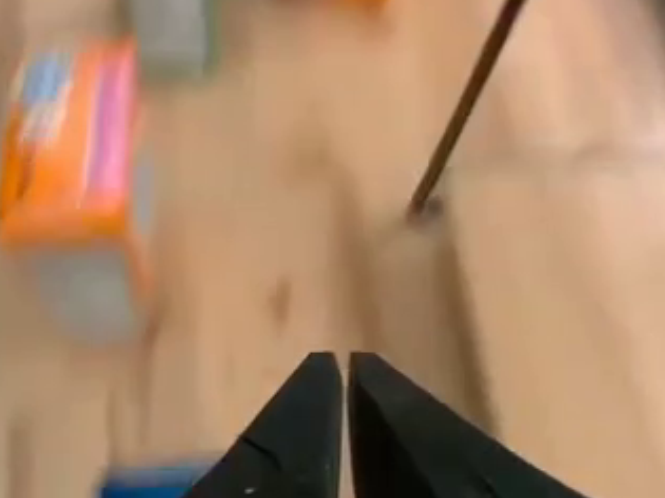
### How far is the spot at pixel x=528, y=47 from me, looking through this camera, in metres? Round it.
The spot at pixel x=528, y=47 sits about 0.43 metres away.

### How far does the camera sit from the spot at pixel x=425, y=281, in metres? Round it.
I'd say 0.35 metres.

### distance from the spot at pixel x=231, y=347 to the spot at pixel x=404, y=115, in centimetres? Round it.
It's about 17 centimetres.

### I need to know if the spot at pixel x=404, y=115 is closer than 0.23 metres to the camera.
no

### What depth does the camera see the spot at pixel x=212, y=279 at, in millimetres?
Maybe 335 millimetres.

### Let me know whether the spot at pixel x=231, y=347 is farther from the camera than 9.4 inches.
yes

